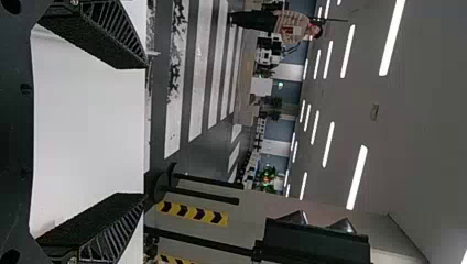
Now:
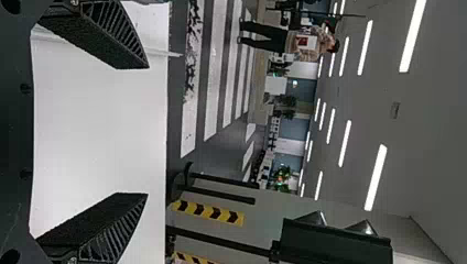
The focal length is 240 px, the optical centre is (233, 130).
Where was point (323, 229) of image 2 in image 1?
[305, 228]
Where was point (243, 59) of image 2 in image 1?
[229, 60]
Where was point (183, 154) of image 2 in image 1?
[167, 155]
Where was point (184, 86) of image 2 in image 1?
[168, 86]
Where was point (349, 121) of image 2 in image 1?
[333, 122]
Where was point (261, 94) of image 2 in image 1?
[247, 95]
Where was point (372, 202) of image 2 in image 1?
[354, 202]
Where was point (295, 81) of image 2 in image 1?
[281, 83]
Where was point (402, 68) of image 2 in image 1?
[382, 72]
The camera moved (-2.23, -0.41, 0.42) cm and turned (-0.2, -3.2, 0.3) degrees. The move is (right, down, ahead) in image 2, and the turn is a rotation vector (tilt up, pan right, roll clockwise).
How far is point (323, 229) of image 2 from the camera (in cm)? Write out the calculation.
Same point in image 1: (305, 228)
Lens distortion: small
With the camera's turn undone = (305, 228) rotated by (0.2, 3.2, -0.3) degrees = (320, 228)
Shift in x = 320 - 323 = -3 px, too small to triangulate
Estimated depth ≈ 166.1 cm
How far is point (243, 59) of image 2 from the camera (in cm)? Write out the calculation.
Same point in image 1: (229, 60)
Lens distortion: small
With the camera's turn undone = (229, 60) rotated by (0.2, 3.2, -0.3) degrees = (242, 59)
Shift in x = 242 - 243 = -1 px, too small to triangulate
Estimated depth ≈ 515.2 cm
